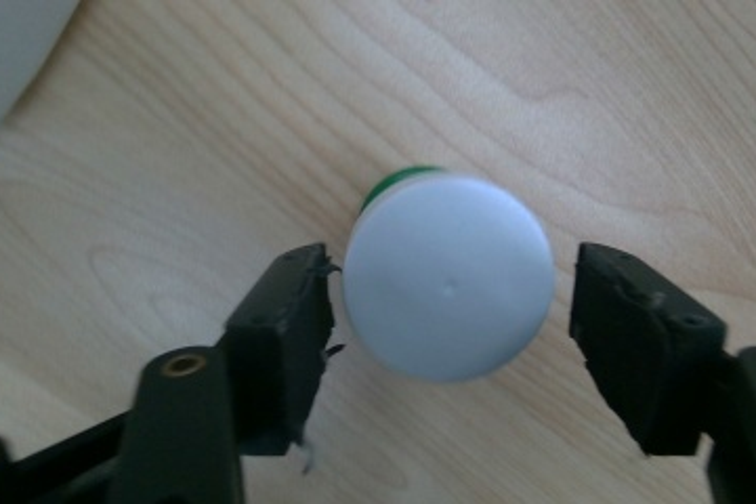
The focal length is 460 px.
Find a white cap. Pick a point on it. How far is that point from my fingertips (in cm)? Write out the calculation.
Where the fingertips would meet: pixel (451, 278), depth ≈ 11.2 cm
White cap: pixel (448, 280), depth ≈ 8.4 cm
Forward = object depth − fingertip depth = 8.4 − 11.2 = -2.8 cm
Right of the fingertips ≈ -0.3 cm
Down from the fingertips ≈ -0.1 cm
Straight-line distance = √(forward² + right² + down²) = √((-2.8)² + (-0.3)² + (-0.1)²) = 2.8 cm
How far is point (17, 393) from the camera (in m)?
0.140
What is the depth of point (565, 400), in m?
0.155
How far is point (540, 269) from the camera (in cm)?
8.5
